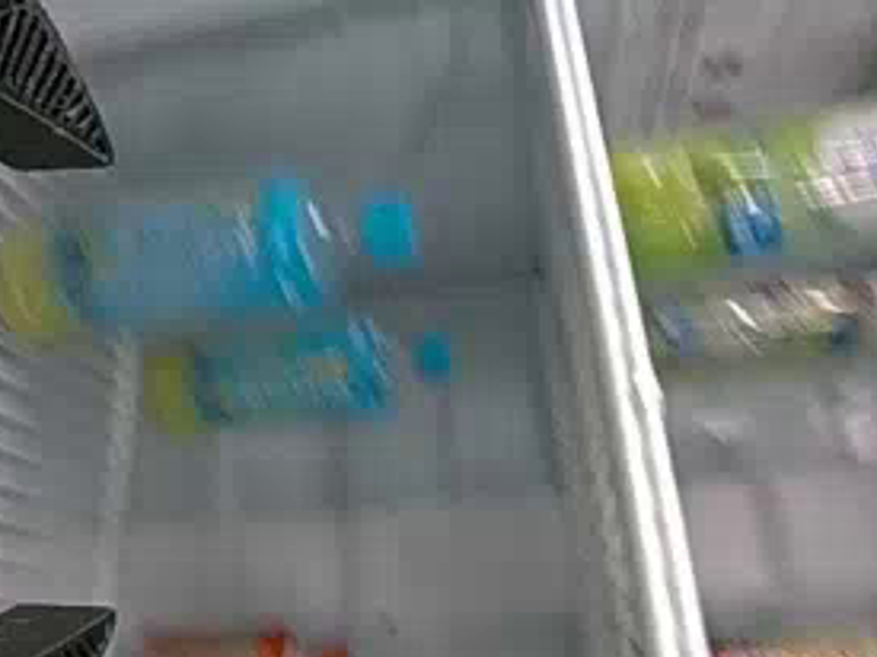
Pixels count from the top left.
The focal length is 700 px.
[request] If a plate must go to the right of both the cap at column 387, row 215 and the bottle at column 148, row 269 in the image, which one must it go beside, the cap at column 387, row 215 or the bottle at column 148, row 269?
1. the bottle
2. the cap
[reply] 2.
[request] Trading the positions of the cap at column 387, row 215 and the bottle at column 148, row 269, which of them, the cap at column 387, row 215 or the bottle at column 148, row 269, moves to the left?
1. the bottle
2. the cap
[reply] 2.
